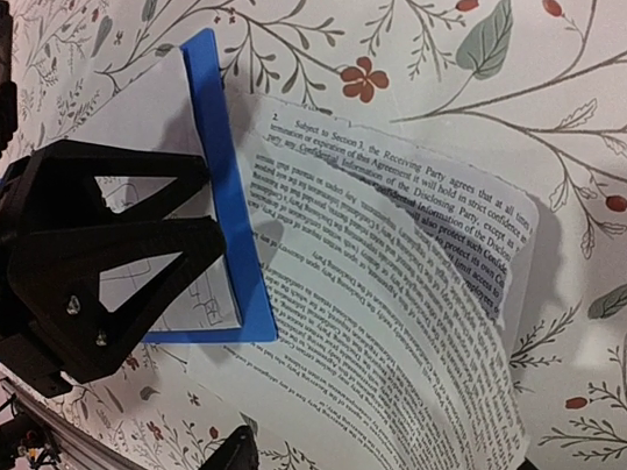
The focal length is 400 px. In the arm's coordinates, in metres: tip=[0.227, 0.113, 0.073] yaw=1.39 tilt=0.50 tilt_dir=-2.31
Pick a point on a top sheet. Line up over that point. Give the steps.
Top sheet: at (380, 312)
Spot straight below the gripper: (412, 375)
Error right in the picture: about -0.017 m
Error up in the picture: about 0.016 m
Picture right, in the arm's axes = (cos(yaw), sin(yaw)) = (cos(1.39), sin(1.39)) = (0.180, 0.984)
Picture up, in the arm's axes = (-sin(yaw), cos(yaw)) = (-0.984, 0.180)
Move = error right * picture right + error up * picture up = -0.017 * (0.180, 0.984) + 0.016 * (-0.984, 0.180) = (-0.019, -0.014) m
New position = tip + move = (0.227, 0.113) + (-0.019, -0.014) = (0.208, 0.099) m
Distance to move = sqrt((-0.019)^2 + (-0.014)^2) = 0.024 m
Lined up already (within 0.02 m)? 0.024 >= 0.02, so no
